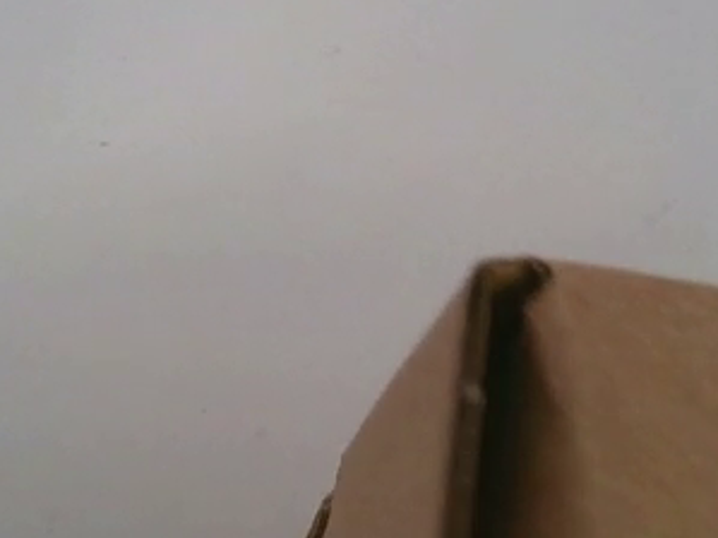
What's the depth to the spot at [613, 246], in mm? 201 mm
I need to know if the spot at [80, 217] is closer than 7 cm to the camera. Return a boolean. false
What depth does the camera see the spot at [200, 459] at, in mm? 147 mm
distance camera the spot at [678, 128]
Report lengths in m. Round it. 0.23 m
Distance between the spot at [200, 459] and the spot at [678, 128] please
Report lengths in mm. 147 mm
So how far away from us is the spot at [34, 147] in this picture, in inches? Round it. 7 in
